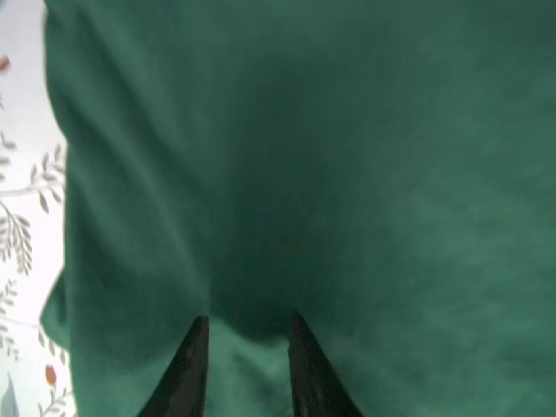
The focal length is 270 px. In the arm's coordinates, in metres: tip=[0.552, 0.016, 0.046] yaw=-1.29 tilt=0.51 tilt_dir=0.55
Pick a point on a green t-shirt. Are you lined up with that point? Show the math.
Green t-shirt: at (343, 119)
Going straight down, the gripper lands at: (248, 320)
Gap right in the picture ≈ 0.035 m
Gap up in the picture ≈ 0.072 m
Picture right, in the arm's axes = (cos(yaw), sin(yaw)) = (cos(-1.29), sin(-1.29)) = (0.277, -0.961)
Picture up, in the arm's axes = (-sin(yaw), cos(yaw)) = (0.961, 0.277)
Move = gap right × picture right + gap up × picture up = 0.035 × (0.277, -0.961) + 0.072 × (0.961, 0.277) = (0.079, -0.014) m
Goal = tip + move = (0.552, 0.016) + (0.079, -0.014) = (0.631, 0.002) m
Length of the move = √(0.079² + (-0.014)²) = 0.080 m
Lined up (within 0.02 m)? 0.080 ≥ 0.02, so no
